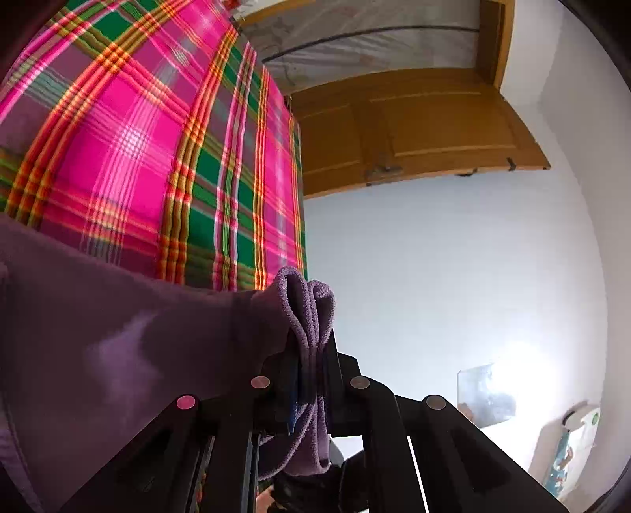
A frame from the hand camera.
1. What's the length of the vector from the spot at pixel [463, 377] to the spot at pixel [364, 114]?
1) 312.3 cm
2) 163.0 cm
2
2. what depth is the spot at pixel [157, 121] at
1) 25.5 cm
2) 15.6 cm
2
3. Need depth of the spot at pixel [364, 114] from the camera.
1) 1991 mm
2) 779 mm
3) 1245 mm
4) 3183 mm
3
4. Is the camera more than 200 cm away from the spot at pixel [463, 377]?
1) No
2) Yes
1
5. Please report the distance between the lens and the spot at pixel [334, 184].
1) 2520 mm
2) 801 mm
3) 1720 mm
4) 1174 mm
4
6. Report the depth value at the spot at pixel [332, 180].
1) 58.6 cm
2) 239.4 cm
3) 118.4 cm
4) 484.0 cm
3
